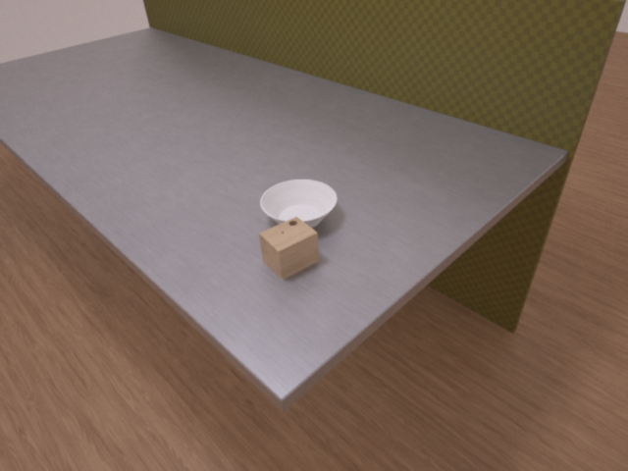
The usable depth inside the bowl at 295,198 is 4 cm.
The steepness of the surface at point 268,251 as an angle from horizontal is 90°.
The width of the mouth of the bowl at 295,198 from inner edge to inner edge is 14 cm.
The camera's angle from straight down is 52°.
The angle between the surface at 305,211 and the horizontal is 0°.
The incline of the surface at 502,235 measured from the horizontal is 90°.
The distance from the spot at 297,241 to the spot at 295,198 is 21 cm.
